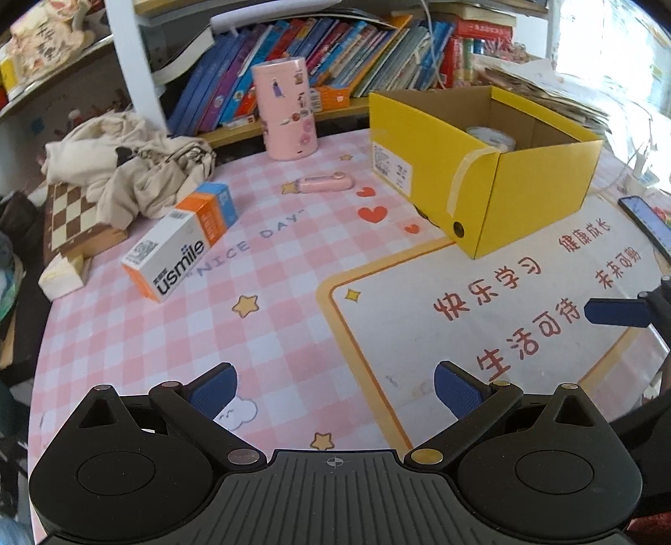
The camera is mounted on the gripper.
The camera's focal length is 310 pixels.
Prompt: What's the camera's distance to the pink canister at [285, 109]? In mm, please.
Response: Around 404mm.

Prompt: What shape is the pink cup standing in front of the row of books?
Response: It is a cylinder.

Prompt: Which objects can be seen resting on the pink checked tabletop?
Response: An open yellow box, a pink cup, a small pink stick-like item, an usmile carton, a phone, a chessboard-patterned box and a crumpled beige cloth are on it.

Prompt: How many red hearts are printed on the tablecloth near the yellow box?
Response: There are three red hearts.

